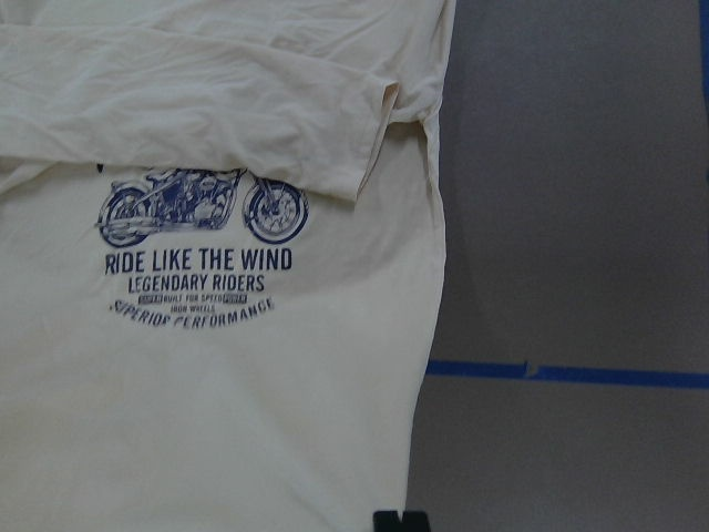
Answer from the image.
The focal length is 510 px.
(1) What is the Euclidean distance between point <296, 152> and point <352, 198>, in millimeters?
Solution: roughly 52 mm
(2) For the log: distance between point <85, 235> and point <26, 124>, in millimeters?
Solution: I'd say 97 mm.
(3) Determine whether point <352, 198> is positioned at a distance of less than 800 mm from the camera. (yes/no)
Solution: Yes
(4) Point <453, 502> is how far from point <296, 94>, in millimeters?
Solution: Around 305 mm, point to point.
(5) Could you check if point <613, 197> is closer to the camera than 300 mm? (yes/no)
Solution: No
